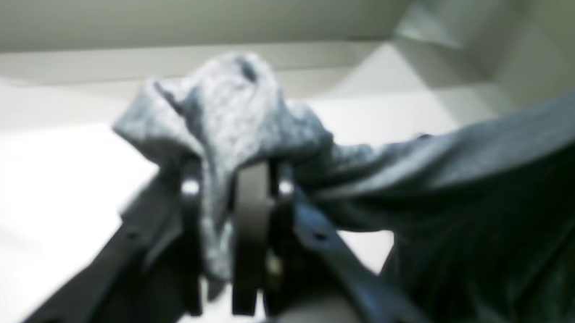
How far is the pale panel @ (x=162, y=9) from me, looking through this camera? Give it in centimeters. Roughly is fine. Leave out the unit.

52

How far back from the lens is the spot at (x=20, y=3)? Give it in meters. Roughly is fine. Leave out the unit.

0.42

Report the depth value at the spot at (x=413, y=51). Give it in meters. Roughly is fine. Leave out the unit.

0.78

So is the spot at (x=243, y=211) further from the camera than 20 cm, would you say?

no

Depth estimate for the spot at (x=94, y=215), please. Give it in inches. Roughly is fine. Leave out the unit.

15

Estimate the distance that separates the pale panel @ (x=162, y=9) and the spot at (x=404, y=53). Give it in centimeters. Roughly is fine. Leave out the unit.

44

